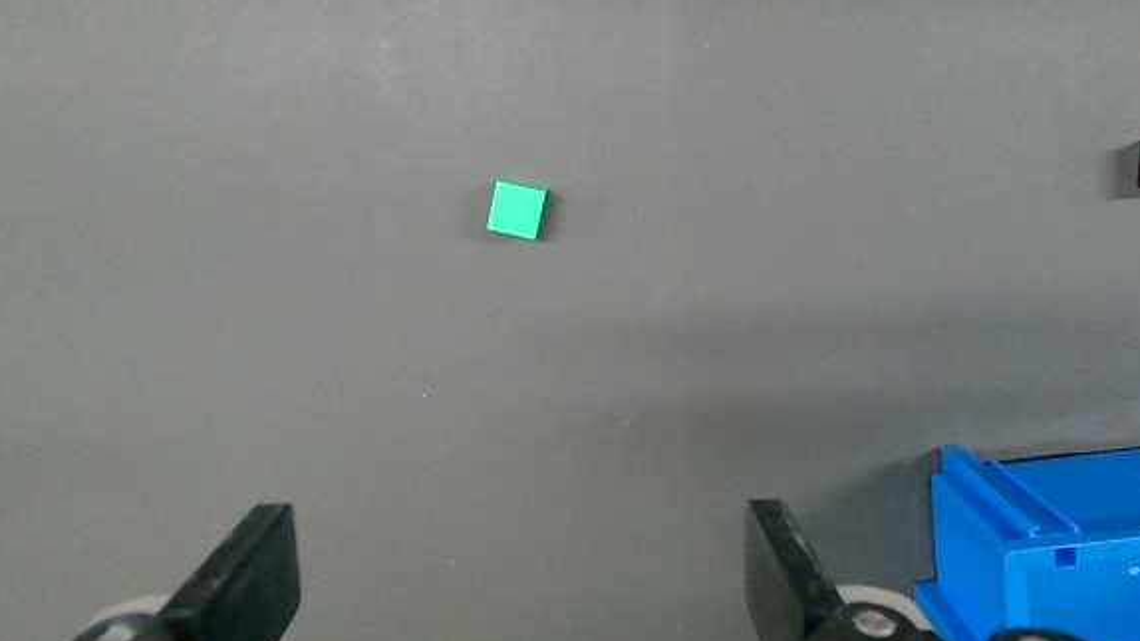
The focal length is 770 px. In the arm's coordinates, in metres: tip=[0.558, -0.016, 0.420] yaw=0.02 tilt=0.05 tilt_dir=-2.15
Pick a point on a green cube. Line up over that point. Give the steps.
Green cube: pixel (517, 207)
Spot straight below the gripper: (575, 270)
Offset right in the picture ≈ -0.040 m
Offset up in the picture ≈ 0.051 m
Picture right, in the arm's axes = (cos(yaw), sin(yaw)) = (cos(0.02), sin(0.02)) = (1.000, 0.020)
Picture up, in the arm's axes = (-sin(yaw), cos(yaw)) = (-0.020, 1.000)
Move = offset right · picture right + offset up · picture up = -0.040 · (1.000, 0.020) + 0.051 · (-0.020, 1.000) = (-0.041, 0.050) m
New position = tip + move = (0.558, -0.016) + (-0.041, 0.050) = (0.517, 0.034) m
Length of the move = √((-0.041)² + 0.050²) = 0.065 m
Lined up to begin with (within 0.02 m)? 0.065 ≥ 0.02, so no
